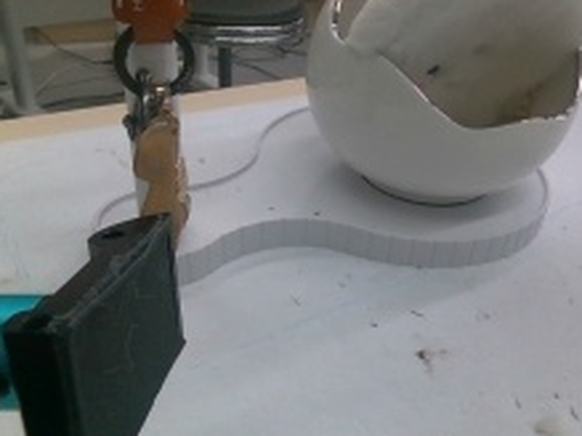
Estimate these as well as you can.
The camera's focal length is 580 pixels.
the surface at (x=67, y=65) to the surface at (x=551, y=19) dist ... 231.4 centimetres.
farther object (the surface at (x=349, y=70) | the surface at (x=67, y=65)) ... The surface at (x=67, y=65).
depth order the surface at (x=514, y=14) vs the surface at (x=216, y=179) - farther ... The surface at (x=216, y=179).
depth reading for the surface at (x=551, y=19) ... 24.2 centimetres.
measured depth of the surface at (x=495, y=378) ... 21.4 centimetres.
